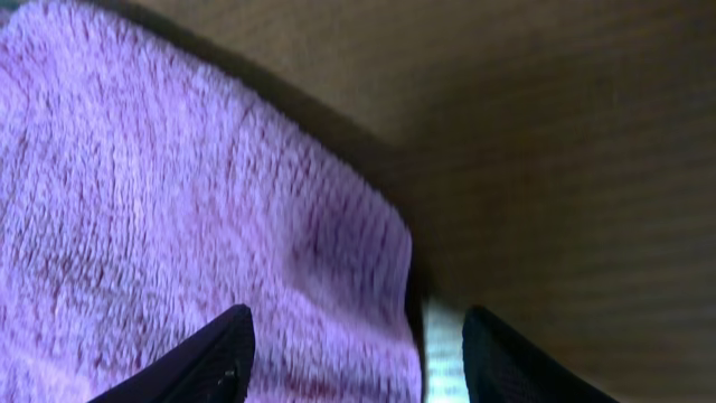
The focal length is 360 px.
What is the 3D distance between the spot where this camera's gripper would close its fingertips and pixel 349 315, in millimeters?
15

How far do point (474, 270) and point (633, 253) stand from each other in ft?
0.12

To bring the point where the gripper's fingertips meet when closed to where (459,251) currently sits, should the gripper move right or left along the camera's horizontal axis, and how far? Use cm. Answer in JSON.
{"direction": "right", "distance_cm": 2.9}

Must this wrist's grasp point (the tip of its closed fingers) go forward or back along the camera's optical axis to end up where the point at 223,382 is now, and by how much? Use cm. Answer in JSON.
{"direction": "back", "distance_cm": 1.7}

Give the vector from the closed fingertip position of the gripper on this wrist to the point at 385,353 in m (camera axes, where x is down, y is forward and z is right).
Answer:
(0.011, 0.014, 0.009)

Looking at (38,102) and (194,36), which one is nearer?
(194,36)

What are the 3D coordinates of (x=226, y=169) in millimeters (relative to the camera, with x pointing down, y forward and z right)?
(-10, 122, -43)

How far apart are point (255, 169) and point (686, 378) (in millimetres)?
127

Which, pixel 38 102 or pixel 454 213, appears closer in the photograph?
pixel 454 213

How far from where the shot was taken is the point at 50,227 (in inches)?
6.00

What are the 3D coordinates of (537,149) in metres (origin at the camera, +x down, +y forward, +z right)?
(-0.013, 0.093, 0.047)

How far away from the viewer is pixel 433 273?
0.10 m

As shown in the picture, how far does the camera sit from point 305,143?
4.42 inches

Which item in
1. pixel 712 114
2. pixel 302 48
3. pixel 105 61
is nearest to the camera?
pixel 712 114

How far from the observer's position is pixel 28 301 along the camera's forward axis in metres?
0.16

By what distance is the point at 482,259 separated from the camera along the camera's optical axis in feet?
0.33

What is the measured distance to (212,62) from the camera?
12.5cm

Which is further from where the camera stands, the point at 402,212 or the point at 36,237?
the point at 36,237

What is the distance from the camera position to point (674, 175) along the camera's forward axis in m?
0.08

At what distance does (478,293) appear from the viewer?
10.1cm

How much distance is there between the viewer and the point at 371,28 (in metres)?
0.11

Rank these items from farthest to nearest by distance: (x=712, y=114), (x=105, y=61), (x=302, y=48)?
(x=105, y=61) → (x=302, y=48) → (x=712, y=114)

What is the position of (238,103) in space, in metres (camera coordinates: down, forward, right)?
(-0.032, 0.119, -0.038)

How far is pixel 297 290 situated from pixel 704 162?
0.11m

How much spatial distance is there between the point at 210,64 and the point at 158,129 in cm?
3.1

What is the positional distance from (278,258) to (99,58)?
0.10m

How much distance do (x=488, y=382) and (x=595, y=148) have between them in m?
0.06
